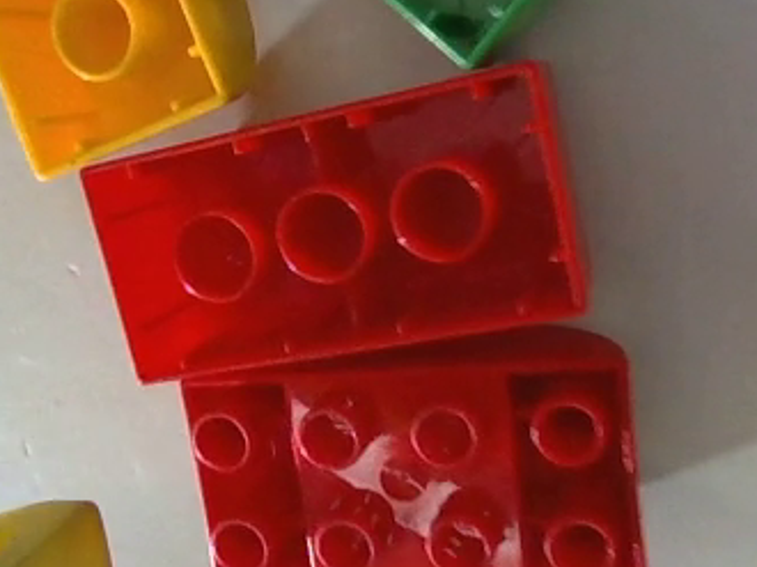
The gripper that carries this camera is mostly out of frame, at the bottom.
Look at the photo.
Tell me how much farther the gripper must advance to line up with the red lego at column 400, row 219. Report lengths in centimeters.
3.4 centimeters
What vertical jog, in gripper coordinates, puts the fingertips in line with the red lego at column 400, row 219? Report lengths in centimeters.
up 2.1 centimeters
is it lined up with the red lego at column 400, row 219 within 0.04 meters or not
yes
